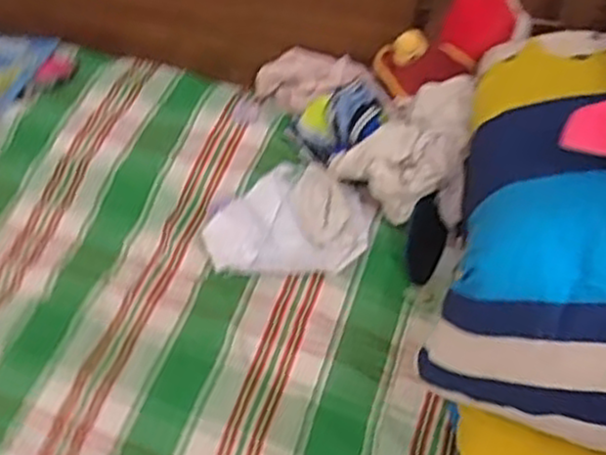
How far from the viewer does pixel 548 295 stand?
679mm

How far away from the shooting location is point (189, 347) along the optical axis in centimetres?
93.2

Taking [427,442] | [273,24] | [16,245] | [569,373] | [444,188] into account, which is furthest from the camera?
[273,24]

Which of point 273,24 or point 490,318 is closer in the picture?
point 490,318

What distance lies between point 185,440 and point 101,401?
11.9 centimetres

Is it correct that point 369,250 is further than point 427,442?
Yes

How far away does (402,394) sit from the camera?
0.88 meters

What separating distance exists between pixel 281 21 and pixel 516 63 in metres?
0.38

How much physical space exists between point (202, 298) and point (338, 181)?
0.24 metres

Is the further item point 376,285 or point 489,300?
point 376,285

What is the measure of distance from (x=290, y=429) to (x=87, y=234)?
1.359ft

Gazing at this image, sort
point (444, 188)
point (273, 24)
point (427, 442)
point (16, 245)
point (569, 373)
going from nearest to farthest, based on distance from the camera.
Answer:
point (569, 373) → point (427, 442) → point (444, 188) → point (16, 245) → point (273, 24)

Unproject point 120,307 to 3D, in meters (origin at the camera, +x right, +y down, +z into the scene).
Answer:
(-0.241, 0.106, 0.978)

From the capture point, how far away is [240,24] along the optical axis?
1.16 m

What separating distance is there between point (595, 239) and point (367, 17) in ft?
1.83

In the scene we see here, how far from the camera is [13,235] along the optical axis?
1.06 meters

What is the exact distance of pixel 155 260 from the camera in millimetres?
1022

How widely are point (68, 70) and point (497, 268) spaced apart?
2.851 ft

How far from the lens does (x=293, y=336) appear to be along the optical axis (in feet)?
3.06

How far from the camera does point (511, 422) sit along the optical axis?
733mm

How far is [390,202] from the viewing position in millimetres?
966

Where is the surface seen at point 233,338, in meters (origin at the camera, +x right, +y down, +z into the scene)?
(-0.088, 0.139, 0.938)

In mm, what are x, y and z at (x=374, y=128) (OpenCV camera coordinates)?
(98, -135, 1023)
